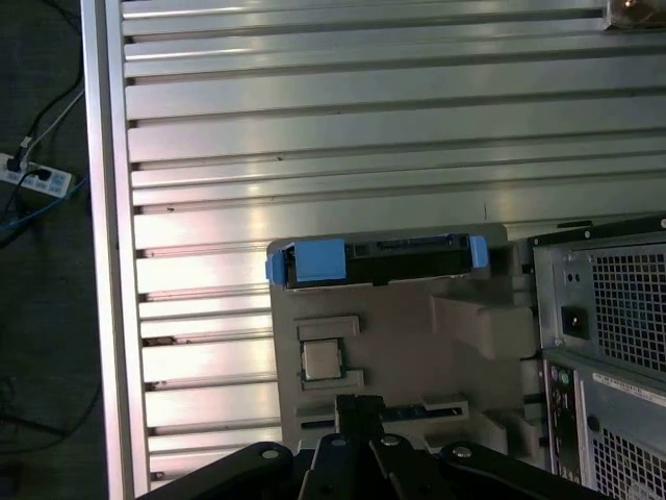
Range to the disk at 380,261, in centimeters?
approx. 22.1 cm

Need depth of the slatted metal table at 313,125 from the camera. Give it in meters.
approx. 0.381 m

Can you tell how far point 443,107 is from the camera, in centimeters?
approx. 38.6 cm

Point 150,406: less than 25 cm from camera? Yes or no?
no

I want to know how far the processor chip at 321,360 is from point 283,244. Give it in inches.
approx. 4.2 in

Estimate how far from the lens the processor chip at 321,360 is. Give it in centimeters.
approx. 35.6 cm

